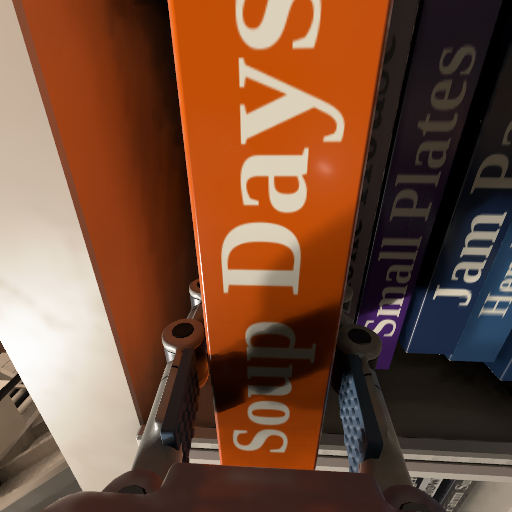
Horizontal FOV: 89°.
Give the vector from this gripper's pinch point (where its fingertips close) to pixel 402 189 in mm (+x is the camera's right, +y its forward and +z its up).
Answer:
(75, 7, 56)

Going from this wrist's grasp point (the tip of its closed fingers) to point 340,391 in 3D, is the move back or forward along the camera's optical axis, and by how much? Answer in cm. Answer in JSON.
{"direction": "back", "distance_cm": 4.7}

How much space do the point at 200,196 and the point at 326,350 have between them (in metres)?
0.05

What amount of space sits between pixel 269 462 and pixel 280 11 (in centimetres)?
12.6

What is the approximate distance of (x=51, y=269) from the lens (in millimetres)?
142

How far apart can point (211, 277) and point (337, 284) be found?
0.03m

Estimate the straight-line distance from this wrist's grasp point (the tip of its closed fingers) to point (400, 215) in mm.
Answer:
89

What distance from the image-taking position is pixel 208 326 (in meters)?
0.07

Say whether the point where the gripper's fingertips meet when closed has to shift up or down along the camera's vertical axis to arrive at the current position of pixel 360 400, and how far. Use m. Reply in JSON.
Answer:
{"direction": "down", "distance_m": 0.020}

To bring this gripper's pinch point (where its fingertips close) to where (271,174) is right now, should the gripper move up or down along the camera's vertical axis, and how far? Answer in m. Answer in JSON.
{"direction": "up", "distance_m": 0.035}

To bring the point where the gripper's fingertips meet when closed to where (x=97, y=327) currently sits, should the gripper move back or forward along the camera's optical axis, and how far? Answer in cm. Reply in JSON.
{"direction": "forward", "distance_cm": 2.0}

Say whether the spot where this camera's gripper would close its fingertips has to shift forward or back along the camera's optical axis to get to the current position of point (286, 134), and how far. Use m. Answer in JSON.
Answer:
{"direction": "back", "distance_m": 0.090}

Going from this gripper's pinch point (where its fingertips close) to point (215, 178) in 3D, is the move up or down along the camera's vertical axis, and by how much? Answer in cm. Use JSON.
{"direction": "up", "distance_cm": 3.5}

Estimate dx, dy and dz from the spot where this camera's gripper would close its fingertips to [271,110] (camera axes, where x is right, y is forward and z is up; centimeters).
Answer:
(-0.4, -9.2, 4.5)

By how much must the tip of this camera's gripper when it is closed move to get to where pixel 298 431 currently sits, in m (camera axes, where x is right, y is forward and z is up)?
(0.007, -0.052, -0.039)

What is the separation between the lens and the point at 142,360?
0.20 m

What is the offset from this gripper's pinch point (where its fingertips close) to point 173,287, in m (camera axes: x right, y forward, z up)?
(-0.089, 0.120, -0.012)

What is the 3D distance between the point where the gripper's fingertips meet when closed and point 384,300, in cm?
9.0

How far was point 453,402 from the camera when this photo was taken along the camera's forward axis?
0.22m

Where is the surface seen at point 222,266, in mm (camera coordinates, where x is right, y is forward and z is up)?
(-8, 61, -2)
